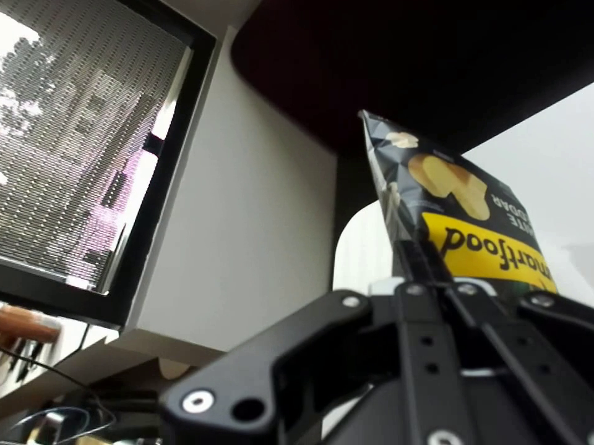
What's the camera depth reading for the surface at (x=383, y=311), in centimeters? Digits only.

12.4

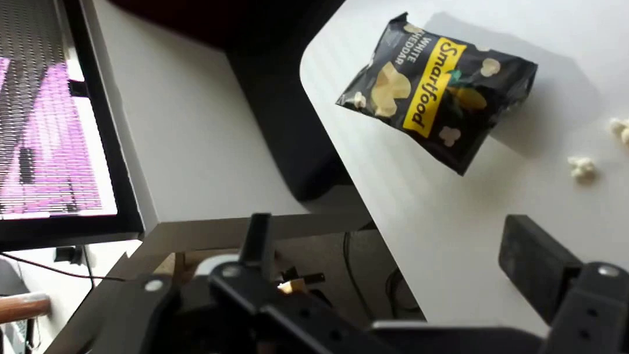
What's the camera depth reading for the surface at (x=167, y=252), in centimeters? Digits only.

84.5

